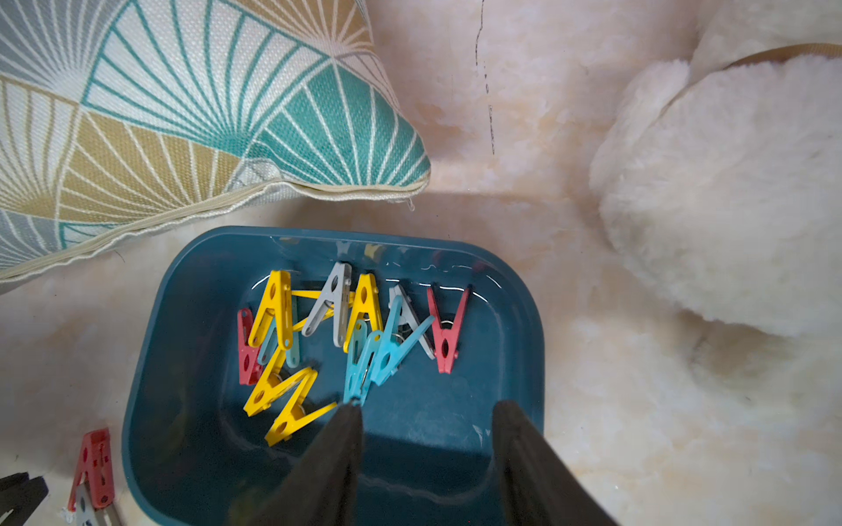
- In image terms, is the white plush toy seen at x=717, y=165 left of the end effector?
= no
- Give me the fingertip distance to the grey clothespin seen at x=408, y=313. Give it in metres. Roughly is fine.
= 0.12
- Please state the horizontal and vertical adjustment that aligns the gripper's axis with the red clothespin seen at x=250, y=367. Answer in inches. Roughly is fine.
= 5 to the left / 3 down
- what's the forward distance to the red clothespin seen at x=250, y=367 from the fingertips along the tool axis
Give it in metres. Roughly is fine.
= 0.11
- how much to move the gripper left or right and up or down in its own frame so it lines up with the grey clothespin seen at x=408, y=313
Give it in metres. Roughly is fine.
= 0.01 to the left / 0.04 down
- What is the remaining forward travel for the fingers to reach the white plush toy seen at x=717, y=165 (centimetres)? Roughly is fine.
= 6
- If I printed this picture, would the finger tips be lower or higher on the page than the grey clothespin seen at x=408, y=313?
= lower
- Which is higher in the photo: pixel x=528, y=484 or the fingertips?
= the fingertips
